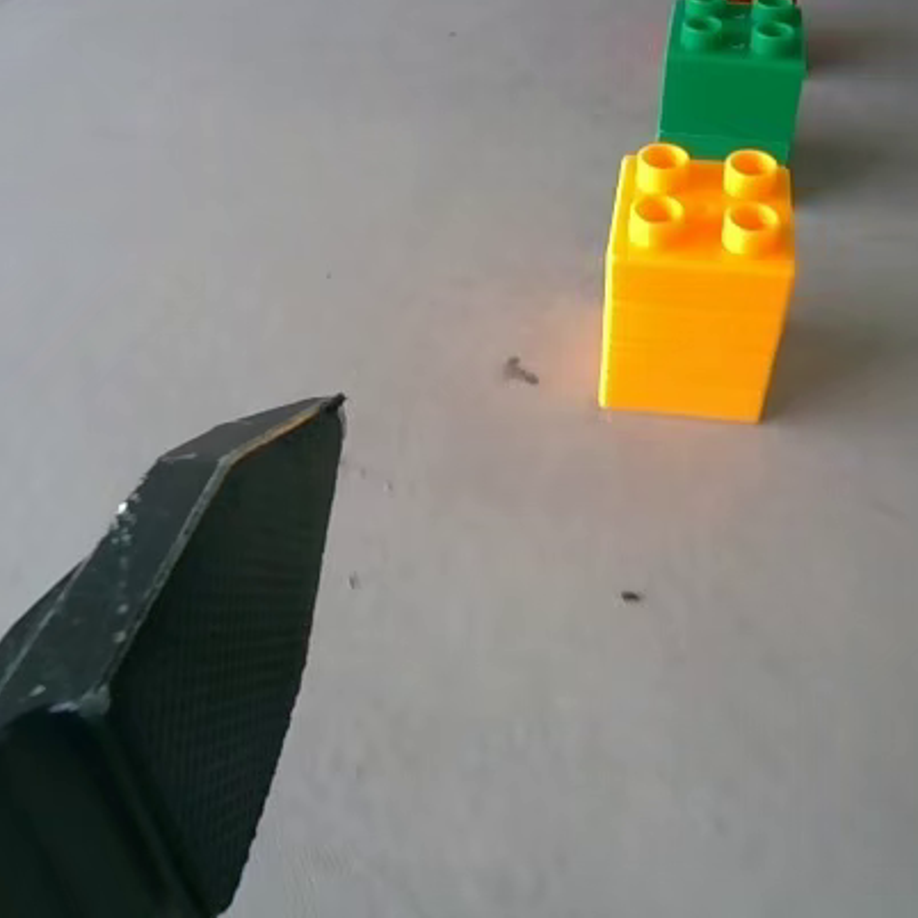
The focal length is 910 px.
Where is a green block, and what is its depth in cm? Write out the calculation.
Position in the image: (736, 71)
Edge pixels: (664, 67), (803, 83)
Span in the image = sqrt((803 - 664)^2 + (83 - 67)^2) = 140 px
Physical span: about 3.1 cm
Depth = focal length * physical span / span in the image = 910 * 3.1 / 140 = 20.1 cm
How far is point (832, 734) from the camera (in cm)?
12.6
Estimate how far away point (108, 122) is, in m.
0.238
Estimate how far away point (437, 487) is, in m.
0.157
